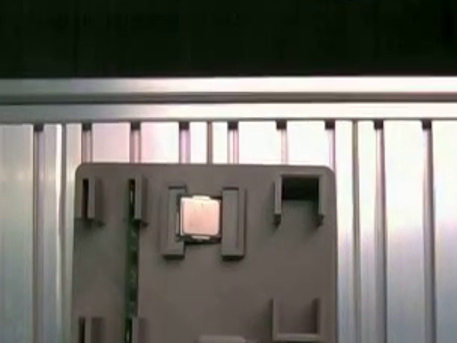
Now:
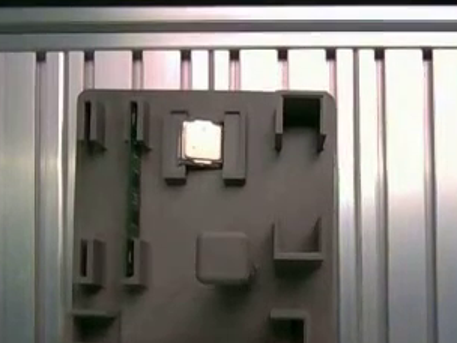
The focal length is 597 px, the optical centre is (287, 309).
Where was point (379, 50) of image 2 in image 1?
[378, 121]
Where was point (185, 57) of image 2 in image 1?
[183, 128]
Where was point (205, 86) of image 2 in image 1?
[203, 158]
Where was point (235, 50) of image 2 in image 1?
[233, 121]
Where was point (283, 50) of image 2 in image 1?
[281, 121]
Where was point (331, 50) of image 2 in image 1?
[330, 121]
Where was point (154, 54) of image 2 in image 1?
[152, 126]
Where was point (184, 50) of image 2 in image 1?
[182, 121]
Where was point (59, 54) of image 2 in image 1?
[57, 126]
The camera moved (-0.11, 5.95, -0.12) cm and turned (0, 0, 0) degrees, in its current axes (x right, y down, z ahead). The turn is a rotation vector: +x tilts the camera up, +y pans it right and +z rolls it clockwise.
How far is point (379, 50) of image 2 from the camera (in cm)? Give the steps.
Match in image 1: (378, 121)
Lens distortion: small
Without the rotation = (378, 121) rotated by (0, 0, 0) degrees = (378, 121)
Parallax in y = 121 - 50 = 71 px
Pixels from centre = 121 - 309 = -188 px
Depth = (focal length * move down - pixels from centre * move ahead) / parallax = (597 * 5.95 - (-188) * (-0.12)) / 71 = (3552.15 - 22.56) / 71 = 3529.59 / 71 = 49.7 cm
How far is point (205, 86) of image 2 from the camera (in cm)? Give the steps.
Match in image 1: (203, 158)
Lens distortion: small
Without the rotation = (203, 158) rotated by (0, 0, 0) degrees = (203, 158)
Parallax in y = 158 - 86 = 72 px
Pixels from centre = 158 - 309 = -151 px
Depth = (focal length * move down - pixels from centre * move ahead) / parallax = (597 * 5.95 - (-151) * (-0.12)) / 72 = (3552.15 - 18.12) / 72 = 3534.03 / 72 = 49.1 cm
